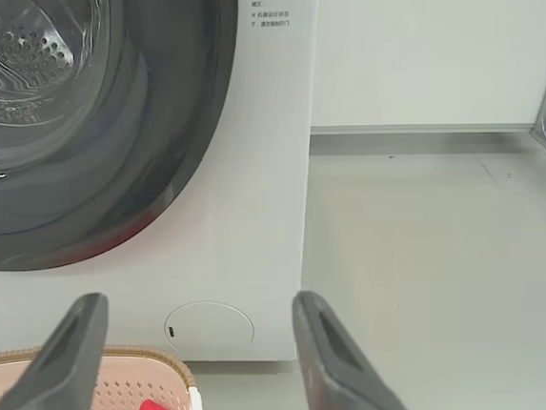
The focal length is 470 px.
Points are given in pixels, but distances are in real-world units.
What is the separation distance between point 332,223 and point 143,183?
58.6 cm

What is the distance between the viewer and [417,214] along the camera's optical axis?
976mm

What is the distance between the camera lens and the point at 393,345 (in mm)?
672

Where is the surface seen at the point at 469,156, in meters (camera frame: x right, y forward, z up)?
(0.448, 1.192, 0.104)

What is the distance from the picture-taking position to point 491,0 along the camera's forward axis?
1000 millimetres

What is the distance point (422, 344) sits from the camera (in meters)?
0.676

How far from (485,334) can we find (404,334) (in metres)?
0.113

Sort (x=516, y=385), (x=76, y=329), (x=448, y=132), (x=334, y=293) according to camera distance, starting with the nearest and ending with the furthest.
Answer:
(x=76, y=329) < (x=516, y=385) < (x=334, y=293) < (x=448, y=132)

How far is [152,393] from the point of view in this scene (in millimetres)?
467

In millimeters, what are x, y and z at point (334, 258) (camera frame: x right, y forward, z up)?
(108, 853, -96)

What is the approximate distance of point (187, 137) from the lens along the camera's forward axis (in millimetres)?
410

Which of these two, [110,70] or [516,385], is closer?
[110,70]

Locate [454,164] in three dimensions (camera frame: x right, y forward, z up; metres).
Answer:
(0.404, 1.160, 0.085)

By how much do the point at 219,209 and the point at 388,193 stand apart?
2.139 feet

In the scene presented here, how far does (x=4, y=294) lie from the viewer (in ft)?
1.696

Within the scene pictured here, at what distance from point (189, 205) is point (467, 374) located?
437mm

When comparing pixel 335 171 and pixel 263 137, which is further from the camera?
pixel 335 171

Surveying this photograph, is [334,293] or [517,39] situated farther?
[517,39]

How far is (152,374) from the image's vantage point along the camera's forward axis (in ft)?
1.501

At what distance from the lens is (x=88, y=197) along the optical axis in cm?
42.5

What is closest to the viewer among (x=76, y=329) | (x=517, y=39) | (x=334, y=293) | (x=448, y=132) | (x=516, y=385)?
(x=76, y=329)

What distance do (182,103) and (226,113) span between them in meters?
0.045

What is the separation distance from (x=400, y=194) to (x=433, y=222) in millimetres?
117
